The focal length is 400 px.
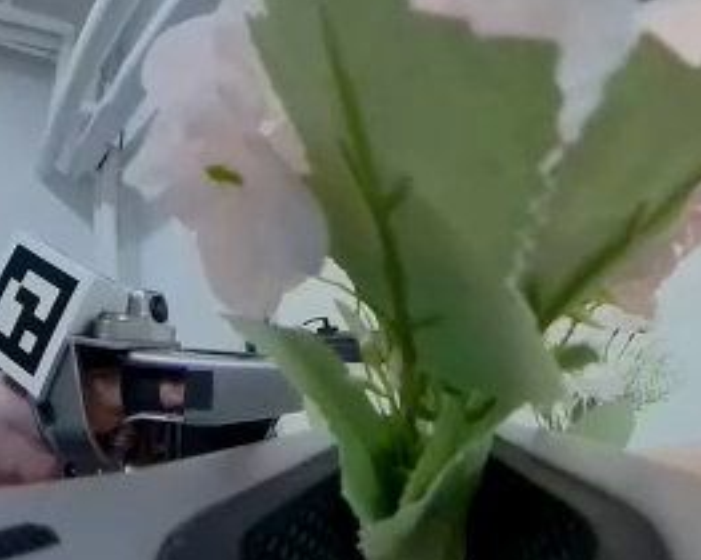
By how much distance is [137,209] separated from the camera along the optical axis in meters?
2.40

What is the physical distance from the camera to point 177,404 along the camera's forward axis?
20.1 centimetres

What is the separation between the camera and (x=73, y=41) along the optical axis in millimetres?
2027

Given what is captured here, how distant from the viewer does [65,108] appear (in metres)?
1.55

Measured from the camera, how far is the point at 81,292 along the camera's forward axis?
18.7 cm

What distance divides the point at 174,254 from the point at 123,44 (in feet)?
4.03

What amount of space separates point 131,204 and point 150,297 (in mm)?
2513

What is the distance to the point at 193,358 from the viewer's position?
0.666 ft

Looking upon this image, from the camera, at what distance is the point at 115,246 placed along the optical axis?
2185mm

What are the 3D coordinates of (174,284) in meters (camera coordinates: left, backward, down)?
(0.881, -1.994, 0.032)

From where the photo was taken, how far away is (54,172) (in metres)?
2.29

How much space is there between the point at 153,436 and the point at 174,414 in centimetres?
2.3

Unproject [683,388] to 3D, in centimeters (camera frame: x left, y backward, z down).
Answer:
(-79.7, -78.1, 29.3)

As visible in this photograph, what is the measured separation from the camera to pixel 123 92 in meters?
1.51

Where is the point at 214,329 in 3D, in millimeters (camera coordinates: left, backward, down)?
(616, -1831, 228)
